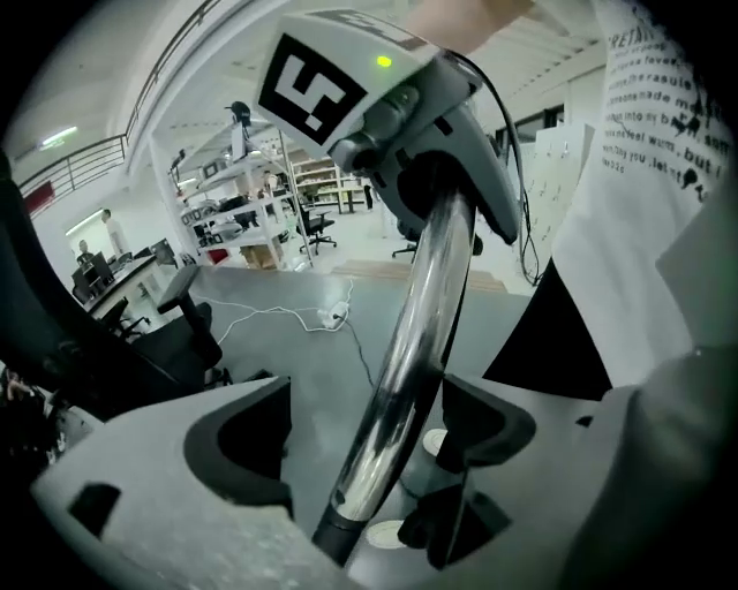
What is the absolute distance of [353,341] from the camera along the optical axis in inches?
39.63

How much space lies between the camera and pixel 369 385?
2.588ft

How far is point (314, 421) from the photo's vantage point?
0.66 meters

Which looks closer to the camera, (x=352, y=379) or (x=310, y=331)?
(x=352, y=379)

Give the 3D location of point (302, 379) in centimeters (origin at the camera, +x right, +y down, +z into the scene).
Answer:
(-34.8, 45.2, 82.5)

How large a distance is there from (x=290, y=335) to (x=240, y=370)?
0.38m

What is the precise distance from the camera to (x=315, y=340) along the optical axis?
1.03 metres

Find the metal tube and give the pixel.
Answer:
[421, 300]

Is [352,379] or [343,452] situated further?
[352,379]

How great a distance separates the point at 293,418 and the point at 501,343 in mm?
1234

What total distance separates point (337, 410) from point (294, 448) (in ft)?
0.83

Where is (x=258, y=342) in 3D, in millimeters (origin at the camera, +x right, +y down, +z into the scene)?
(-735, 330, 1027)

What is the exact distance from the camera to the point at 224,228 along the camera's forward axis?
1.82 m

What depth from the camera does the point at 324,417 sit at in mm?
671

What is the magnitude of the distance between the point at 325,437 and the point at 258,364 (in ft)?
1.93

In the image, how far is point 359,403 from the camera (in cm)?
72.0

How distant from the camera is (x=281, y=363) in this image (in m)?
0.90
